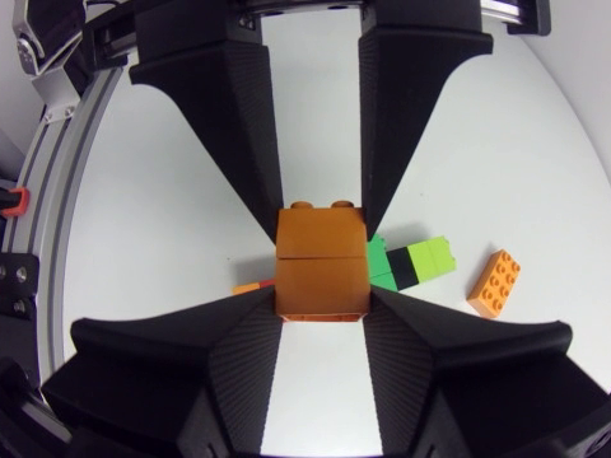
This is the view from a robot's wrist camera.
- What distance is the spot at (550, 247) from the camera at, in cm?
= 26.5
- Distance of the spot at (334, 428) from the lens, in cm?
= 19.1
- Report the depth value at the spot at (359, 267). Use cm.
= 10.2
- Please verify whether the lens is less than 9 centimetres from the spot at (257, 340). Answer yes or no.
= Yes.
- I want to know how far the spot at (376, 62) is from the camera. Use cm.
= 5.9
